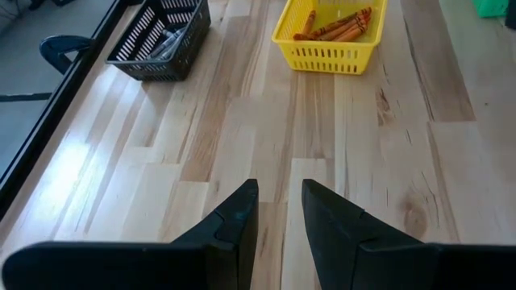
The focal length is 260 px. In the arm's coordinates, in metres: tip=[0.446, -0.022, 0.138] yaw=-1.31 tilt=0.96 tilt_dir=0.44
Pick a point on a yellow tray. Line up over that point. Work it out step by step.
Yellow tray: pixel (337, 57)
Going straight down, the gripper lands at: (312, 257)
Error right in the picture ≈ 0.052 m
Error up in the picture ≈ 0.196 m
Picture right, in the arm's axes = (cos(yaw), sin(yaw)) = (cos(-1.31), sin(-1.31)) = (0.258, -0.966)
Picture up, in the arm's axes = (-sin(yaw), cos(yaw)) = (0.966, 0.258)
Move = error right · picture right + error up · picture up = 0.052 · (0.258, -0.966) + 0.196 · (0.966, 0.258) = (0.203, 0.000) m
Goal = tip + move = (0.446, -0.022) + (0.203, 0.000) = (0.649, -0.022) m
Length of the move = √(0.203² + 0.000²) = 0.203 m
Lined up before the move (within 0.02 m)? 0.203 ≥ 0.02, so no
